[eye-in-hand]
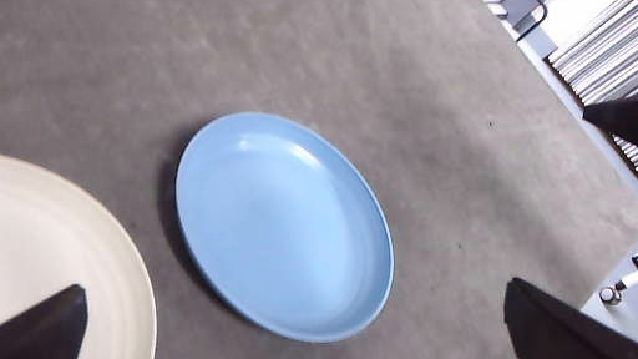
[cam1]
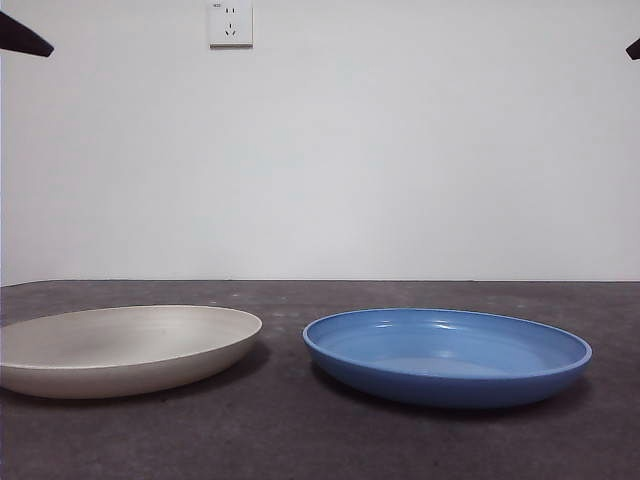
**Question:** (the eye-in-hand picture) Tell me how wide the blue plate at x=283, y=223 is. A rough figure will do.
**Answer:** 196 mm

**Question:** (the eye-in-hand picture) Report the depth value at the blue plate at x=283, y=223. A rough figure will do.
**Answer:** 462 mm

